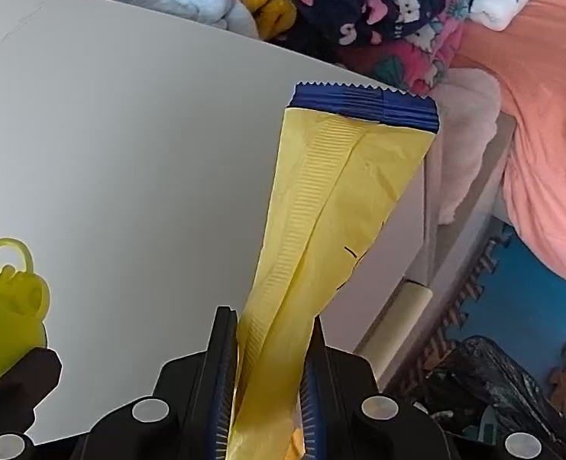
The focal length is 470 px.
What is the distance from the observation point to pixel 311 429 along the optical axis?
8.4cm

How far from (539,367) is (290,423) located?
0.918 metres

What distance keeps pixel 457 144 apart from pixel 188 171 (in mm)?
387

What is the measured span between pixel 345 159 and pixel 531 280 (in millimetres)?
950

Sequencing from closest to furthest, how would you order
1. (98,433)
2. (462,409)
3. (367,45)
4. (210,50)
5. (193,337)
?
1. (98,433)
2. (193,337)
3. (210,50)
4. (367,45)
5. (462,409)

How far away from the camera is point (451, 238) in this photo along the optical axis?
1.854 feet

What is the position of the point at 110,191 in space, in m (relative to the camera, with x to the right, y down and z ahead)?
(-0.117, -0.025, 0.304)

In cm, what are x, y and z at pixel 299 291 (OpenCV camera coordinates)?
(0.4, 1.4, 10.7)

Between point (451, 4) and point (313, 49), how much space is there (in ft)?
0.681

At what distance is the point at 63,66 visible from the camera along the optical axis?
38.8 centimetres

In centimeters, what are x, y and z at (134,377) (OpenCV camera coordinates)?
(-8.2, 8.3, 24.4)

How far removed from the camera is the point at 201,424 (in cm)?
7.8

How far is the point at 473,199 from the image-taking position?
22.84 inches

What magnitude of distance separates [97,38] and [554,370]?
96.3 cm

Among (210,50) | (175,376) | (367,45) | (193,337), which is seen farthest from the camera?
(367,45)

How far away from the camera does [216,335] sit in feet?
0.348

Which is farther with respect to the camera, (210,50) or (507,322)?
(507,322)

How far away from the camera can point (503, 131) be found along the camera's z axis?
59.1cm

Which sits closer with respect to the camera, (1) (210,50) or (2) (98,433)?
(2) (98,433)

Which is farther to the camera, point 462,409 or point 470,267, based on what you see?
point 470,267

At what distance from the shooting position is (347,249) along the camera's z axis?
10.5 cm

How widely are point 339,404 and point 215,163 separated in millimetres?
224

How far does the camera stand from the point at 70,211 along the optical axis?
12.10 inches
